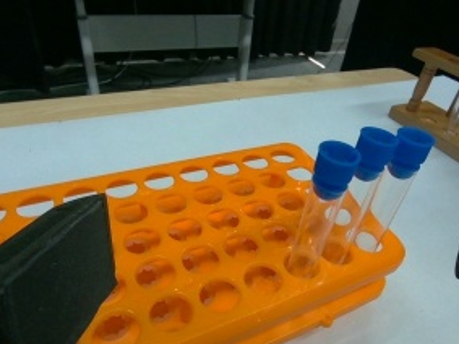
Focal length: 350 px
Q1. Of the two, the blue cap at (x=338, y=158) and the orange rack at (x=206, y=304), which one is farther back?
A1. The orange rack.

Q2. Does the blue cap at (x=338, y=158) measure less than 1.2 in from side to side? Reply YES or NO.
A2. YES.

Q3. What is the longest dimension of the blue cap at (x=338, y=158) (inches)?
A3. About 1 in.

